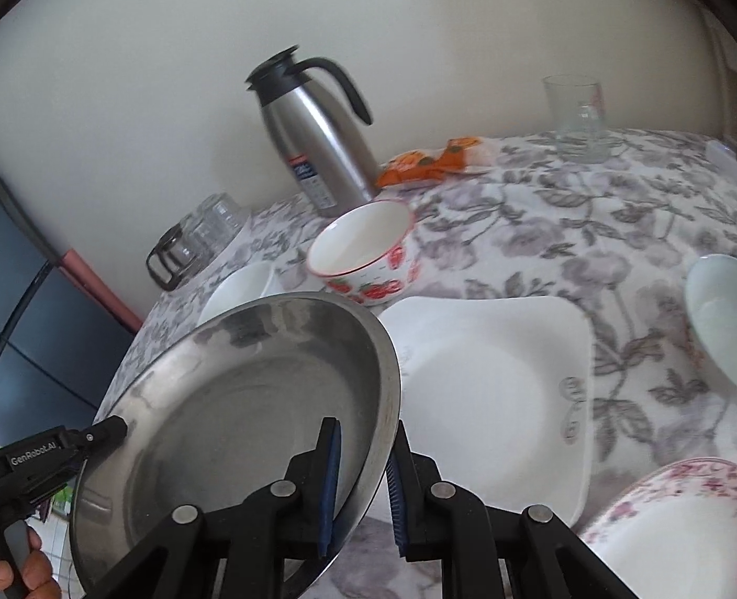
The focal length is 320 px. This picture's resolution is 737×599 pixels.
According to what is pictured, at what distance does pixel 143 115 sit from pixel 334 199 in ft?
1.980

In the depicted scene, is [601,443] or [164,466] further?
[164,466]

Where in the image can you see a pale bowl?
(732, 320)

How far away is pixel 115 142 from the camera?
616 millimetres

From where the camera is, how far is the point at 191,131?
595 millimetres

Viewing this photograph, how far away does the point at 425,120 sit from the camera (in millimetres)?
511

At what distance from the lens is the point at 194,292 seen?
0.585 metres

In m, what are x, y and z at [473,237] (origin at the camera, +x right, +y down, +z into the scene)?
(0.111, -0.067, 0.323)

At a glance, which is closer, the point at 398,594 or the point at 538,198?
the point at 398,594

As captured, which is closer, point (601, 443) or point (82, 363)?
point (601, 443)

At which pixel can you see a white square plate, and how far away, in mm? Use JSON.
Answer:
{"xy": [499, 393], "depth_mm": 198}

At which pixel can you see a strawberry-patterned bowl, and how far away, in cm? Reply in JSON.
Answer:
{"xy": [363, 252], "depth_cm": 36.6}

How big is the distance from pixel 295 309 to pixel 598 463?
8.50 inches

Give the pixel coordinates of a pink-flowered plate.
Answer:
(677, 540)

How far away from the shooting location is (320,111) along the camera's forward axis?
1.309 feet

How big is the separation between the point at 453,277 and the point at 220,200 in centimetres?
55.8

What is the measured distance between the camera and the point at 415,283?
31.3 cm

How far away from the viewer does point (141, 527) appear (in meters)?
0.131

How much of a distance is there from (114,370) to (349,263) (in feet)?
4.838

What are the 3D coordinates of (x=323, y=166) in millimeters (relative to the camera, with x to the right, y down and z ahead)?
(-63, -194, 437)

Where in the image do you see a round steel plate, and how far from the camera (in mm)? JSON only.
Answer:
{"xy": [248, 409], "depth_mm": 185}

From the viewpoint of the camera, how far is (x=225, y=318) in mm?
223

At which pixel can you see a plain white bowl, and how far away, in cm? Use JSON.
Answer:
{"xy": [243, 291], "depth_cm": 38.9}
